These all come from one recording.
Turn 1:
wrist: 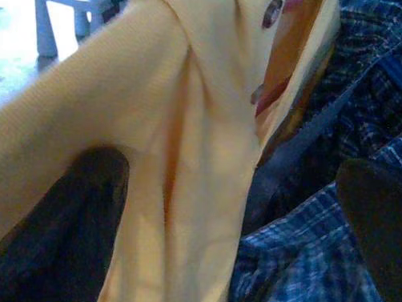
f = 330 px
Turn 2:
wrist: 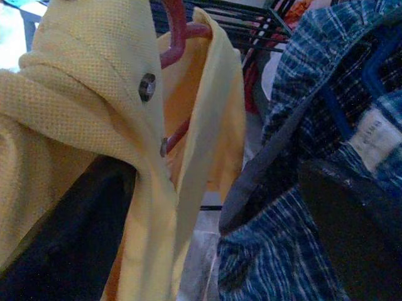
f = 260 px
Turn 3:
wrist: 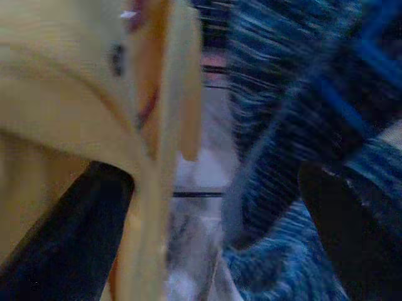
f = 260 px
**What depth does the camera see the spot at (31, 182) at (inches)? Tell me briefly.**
I'd say 3 inches.

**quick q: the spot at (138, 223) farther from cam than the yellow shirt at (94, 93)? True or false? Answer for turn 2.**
True.

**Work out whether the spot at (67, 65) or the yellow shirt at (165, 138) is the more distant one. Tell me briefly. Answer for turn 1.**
I'd go with the yellow shirt at (165, 138).

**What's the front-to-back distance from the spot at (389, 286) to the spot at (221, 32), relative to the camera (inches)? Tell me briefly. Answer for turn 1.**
That's about 1 inch.

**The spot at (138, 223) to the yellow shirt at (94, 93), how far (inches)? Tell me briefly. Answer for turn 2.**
The distance is about 2 inches.

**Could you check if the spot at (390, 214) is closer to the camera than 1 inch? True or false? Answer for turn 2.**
False.

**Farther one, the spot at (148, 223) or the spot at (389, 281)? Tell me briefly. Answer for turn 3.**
The spot at (148, 223) lies farther out.

